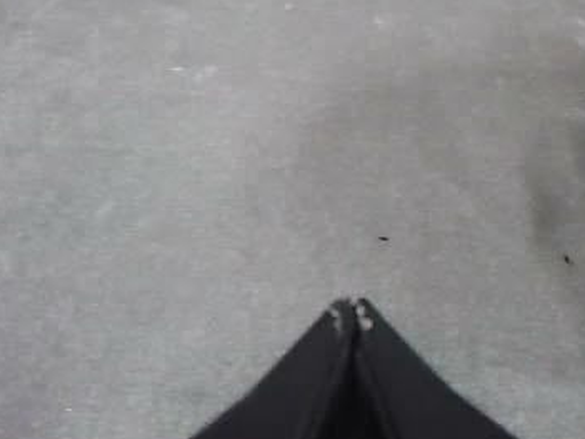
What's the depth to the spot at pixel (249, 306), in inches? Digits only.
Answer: 10.8
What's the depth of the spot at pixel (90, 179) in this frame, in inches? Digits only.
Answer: 12.9
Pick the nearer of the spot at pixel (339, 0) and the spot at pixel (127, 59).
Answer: spot at pixel (127, 59)
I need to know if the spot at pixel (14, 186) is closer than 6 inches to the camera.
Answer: no
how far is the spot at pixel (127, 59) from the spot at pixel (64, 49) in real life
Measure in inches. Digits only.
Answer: 1.4
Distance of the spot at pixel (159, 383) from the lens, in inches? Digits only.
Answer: 9.8
